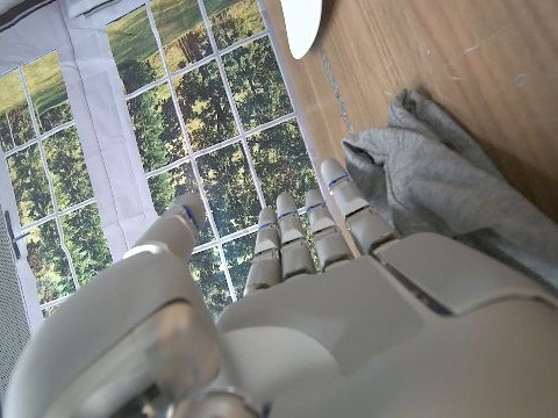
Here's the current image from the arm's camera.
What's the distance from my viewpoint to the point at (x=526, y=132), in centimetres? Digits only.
11.2
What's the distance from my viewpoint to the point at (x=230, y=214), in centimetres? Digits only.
60.2
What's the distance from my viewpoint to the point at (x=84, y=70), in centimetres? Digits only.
67.8
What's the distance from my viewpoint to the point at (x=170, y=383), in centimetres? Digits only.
4.7
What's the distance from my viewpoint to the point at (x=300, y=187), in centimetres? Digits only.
58.5
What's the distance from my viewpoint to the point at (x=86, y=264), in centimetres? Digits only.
64.3
